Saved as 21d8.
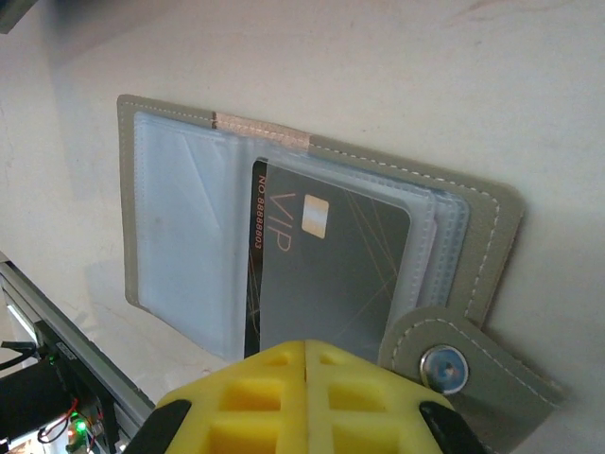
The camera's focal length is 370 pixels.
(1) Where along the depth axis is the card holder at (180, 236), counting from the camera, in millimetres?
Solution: 169 mm
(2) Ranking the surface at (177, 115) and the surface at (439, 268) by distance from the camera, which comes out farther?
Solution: the surface at (177, 115)
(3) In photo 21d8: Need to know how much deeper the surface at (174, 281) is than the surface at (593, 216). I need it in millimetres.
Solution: 113 mm
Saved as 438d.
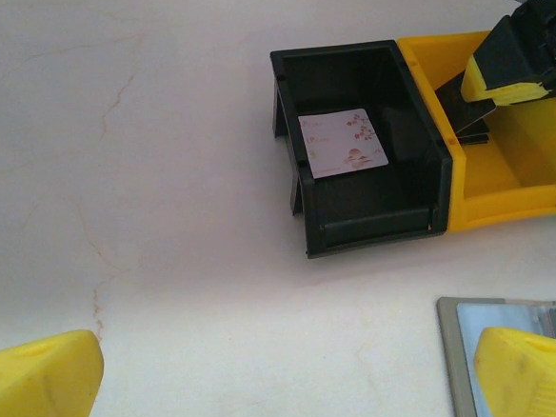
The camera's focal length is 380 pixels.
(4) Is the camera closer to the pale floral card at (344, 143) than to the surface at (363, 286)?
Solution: no
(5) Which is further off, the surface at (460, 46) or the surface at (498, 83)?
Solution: the surface at (460, 46)
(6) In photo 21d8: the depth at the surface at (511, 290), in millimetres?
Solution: 83 mm
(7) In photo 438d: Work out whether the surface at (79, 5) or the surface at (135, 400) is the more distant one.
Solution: the surface at (79, 5)
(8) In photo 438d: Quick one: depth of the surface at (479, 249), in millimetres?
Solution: 336 mm
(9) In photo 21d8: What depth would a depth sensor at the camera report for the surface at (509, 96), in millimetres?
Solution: 75 mm
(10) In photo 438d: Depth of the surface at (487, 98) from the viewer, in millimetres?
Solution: 318 mm
